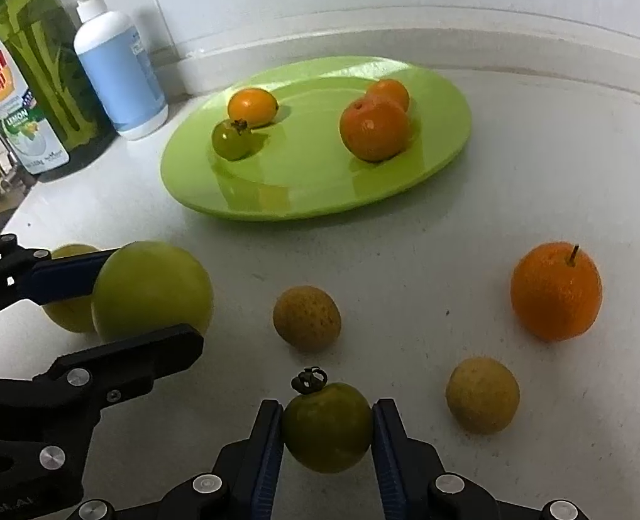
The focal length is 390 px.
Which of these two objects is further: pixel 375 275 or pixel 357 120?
pixel 357 120

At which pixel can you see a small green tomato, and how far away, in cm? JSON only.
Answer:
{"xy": [328, 427], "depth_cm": 10.3}

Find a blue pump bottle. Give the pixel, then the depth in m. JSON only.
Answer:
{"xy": [121, 63], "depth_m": 0.286}

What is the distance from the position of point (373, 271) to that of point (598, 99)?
306 millimetres

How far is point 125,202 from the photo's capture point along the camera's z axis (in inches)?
10.91

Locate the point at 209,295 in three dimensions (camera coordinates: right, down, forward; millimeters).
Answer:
(-43, 13, 145)

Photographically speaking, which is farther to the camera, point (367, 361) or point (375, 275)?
point (375, 275)

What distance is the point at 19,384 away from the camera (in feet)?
0.259

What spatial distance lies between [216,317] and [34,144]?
0.308 m

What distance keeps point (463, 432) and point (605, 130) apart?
0.278m

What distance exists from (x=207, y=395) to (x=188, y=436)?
21 mm

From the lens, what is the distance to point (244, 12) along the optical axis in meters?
0.328

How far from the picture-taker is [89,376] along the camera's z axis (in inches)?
3.62

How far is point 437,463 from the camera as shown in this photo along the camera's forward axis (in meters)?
0.080

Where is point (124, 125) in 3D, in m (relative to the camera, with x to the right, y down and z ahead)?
(-0.191, -0.137, 0.333)

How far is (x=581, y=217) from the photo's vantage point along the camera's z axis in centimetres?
18.9

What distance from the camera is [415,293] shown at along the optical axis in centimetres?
17.5

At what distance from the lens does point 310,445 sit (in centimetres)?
10.4

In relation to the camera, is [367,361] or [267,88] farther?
[267,88]

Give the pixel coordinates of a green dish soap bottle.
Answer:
(20, 75)
